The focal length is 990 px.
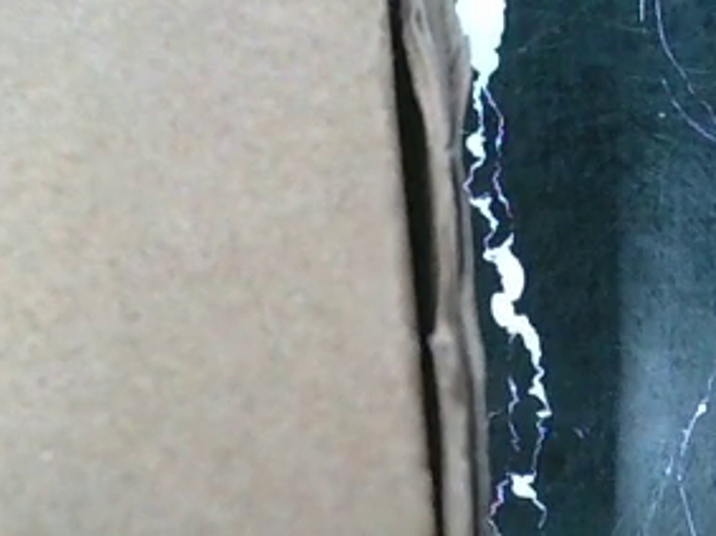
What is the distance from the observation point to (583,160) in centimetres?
20.1

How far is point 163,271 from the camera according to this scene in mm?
75

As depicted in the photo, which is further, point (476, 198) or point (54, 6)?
point (476, 198)

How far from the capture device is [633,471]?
0.200 metres

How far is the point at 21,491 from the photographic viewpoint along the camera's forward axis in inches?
2.70

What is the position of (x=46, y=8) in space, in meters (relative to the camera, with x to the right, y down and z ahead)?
(-0.025, -0.021, 0.084)

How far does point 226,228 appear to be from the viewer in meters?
0.076

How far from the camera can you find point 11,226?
77 mm

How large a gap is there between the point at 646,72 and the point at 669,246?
0.115ft

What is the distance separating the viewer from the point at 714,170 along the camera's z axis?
0.649 ft

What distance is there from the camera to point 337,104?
7.9cm

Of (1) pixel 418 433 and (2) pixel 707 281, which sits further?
(2) pixel 707 281

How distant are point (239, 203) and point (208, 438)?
0.060 feet

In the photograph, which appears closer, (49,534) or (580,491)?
(49,534)

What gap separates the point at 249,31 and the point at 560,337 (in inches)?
5.29

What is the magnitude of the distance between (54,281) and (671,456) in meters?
0.156

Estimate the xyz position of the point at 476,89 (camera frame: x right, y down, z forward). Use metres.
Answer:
(0.024, -0.036, 0.205)

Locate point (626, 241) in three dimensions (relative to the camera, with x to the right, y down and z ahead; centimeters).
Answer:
(5.5, -0.5, 20.0)

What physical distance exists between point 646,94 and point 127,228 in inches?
5.82

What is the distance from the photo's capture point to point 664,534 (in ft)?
0.654
